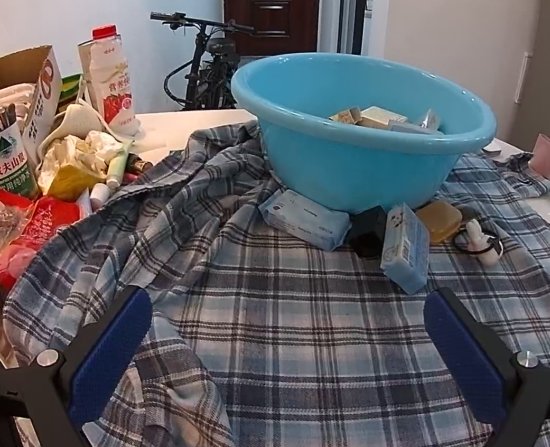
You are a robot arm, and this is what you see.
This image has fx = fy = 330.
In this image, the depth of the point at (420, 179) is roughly 27.9 cm.
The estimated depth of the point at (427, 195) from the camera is 31.6 cm.
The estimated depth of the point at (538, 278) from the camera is 25.1 cm.
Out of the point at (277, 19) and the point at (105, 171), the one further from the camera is the point at (277, 19).
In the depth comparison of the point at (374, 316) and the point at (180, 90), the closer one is the point at (374, 316).
